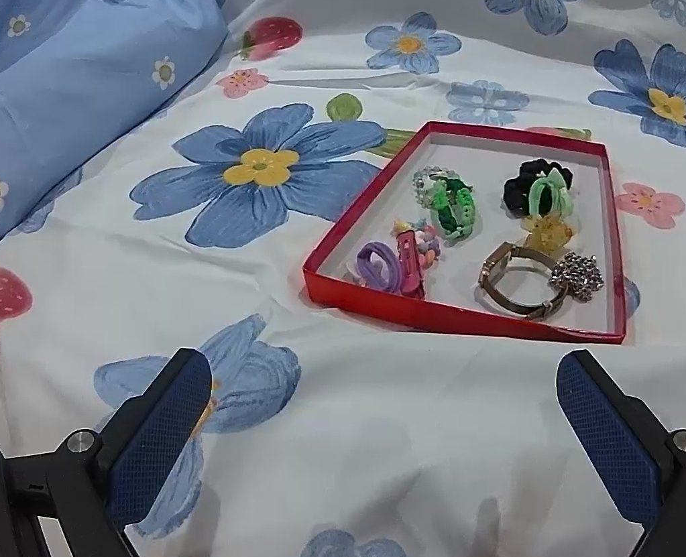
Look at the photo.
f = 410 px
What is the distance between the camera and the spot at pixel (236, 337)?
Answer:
227 mm
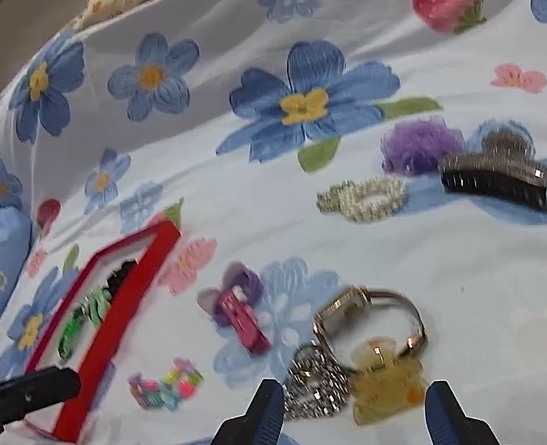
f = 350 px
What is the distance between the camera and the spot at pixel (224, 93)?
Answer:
583 mm
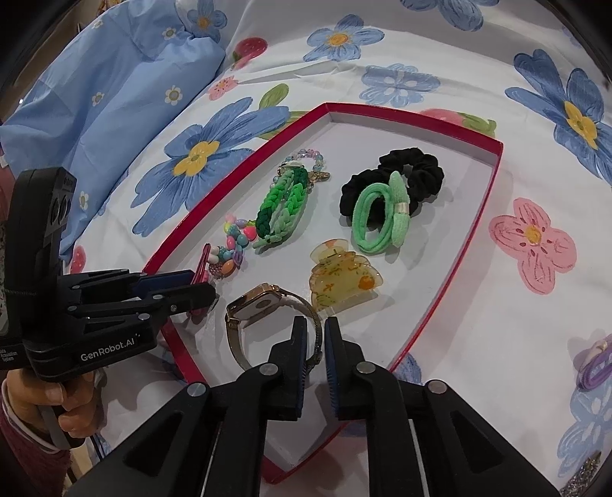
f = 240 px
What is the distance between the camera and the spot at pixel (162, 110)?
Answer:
372 mm
